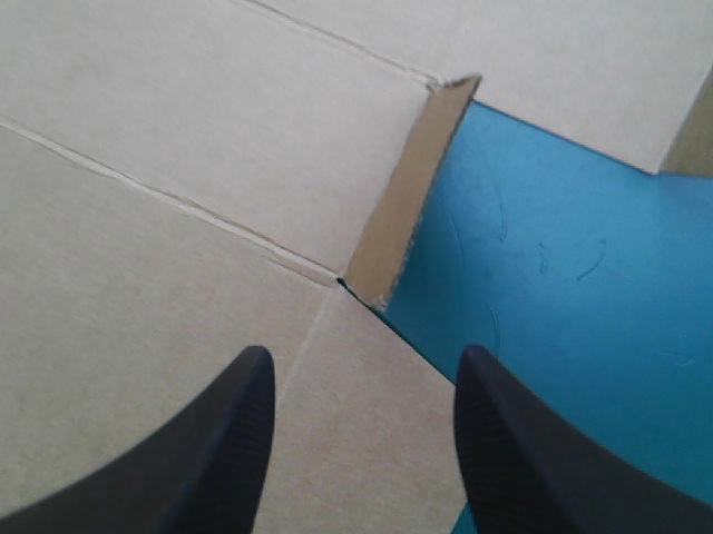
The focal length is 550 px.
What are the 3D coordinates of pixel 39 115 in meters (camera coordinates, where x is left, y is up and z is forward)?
(0.151, 0.060, 0.266)

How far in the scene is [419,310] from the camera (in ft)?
0.823

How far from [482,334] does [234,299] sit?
0.379 feet

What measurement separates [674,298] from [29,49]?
1.035ft

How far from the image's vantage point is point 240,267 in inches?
10.13

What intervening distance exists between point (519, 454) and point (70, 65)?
0.880 feet

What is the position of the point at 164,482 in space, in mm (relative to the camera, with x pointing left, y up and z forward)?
(24, -30, 70)

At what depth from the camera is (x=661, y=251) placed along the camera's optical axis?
237 millimetres

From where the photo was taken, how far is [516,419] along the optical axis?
88mm

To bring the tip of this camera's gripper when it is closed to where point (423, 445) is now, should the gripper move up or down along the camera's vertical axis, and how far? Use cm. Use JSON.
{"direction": "down", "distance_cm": 6.2}

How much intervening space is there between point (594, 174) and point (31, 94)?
0.862 ft

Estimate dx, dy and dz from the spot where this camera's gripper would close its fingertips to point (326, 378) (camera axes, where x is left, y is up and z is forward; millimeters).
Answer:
(15, -32, 134)

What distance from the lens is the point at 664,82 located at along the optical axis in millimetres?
233

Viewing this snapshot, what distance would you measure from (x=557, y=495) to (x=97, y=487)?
56 mm

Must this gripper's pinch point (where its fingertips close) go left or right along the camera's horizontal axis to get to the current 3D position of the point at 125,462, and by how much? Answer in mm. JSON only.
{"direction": "left", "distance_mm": 33}

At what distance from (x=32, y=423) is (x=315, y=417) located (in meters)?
0.142

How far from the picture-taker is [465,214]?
0.245 metres

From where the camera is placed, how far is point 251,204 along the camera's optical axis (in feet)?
0.837

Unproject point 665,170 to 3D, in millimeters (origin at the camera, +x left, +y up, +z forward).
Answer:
(-131, 30, 234)

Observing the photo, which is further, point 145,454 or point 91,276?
point 91,276

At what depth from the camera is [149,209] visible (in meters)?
0.261

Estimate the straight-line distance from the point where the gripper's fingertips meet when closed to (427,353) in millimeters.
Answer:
134

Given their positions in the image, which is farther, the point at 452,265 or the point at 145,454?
the point at 452,265

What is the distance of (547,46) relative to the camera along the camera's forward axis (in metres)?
0.237
